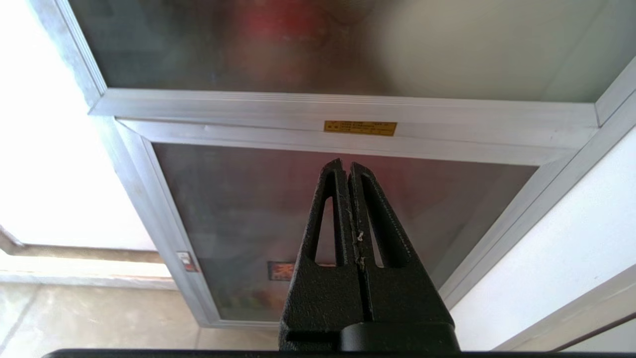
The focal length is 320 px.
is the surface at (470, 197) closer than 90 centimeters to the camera Yes.
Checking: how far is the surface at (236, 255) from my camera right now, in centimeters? 61
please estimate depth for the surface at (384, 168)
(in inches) 17
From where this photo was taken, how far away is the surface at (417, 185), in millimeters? 451
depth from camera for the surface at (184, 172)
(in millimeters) 446
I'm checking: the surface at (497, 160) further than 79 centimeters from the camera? No.
